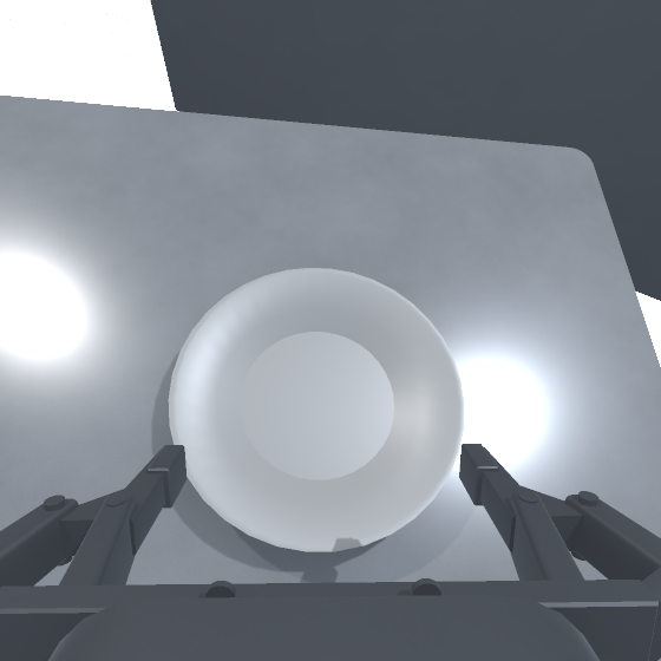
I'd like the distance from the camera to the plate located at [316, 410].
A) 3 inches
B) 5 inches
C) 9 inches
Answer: C
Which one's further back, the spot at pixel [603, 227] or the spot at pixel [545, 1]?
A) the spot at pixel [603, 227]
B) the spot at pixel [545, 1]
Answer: B
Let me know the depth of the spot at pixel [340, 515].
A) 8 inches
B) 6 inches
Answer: A
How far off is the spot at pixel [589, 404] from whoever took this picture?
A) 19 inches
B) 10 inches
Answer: B
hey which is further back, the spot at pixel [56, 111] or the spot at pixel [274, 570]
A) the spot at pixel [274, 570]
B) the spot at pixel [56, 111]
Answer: B
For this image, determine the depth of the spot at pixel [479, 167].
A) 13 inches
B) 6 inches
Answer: A
